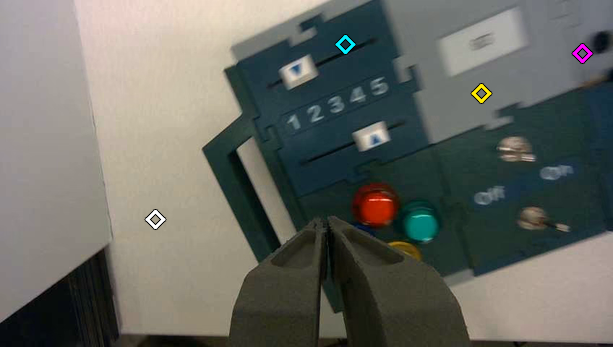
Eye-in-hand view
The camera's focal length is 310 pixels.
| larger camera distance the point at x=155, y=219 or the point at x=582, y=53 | the point at x=155, y=219 |
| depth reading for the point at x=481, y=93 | 20.1 cm |
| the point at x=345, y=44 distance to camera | 19.6 cm |
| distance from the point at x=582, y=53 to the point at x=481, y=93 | 6.3 cm |
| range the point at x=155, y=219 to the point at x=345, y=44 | 25.7 cm |
